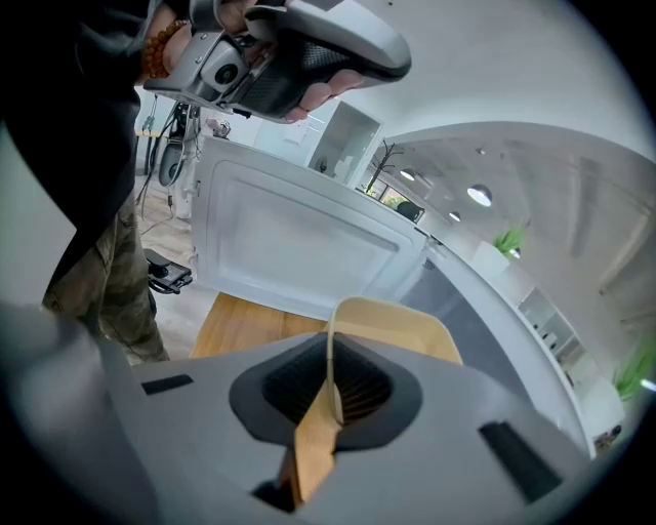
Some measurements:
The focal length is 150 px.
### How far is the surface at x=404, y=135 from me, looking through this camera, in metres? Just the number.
1.866

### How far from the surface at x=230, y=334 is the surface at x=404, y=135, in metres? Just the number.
2.921

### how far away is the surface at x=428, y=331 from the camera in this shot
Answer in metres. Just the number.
0.158

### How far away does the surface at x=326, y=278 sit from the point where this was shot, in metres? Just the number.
0.264

